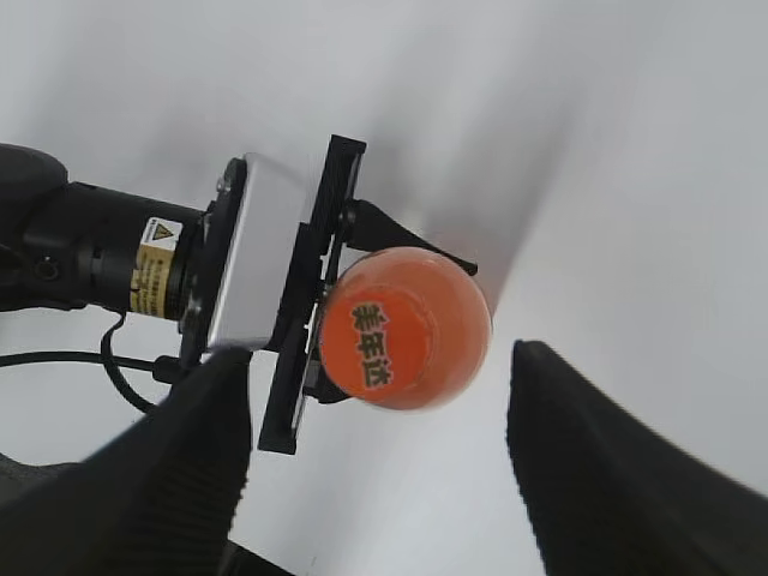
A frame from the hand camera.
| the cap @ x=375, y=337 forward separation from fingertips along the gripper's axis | 3.0 centimeters |
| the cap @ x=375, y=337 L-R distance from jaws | left: 0.1 centimeters |
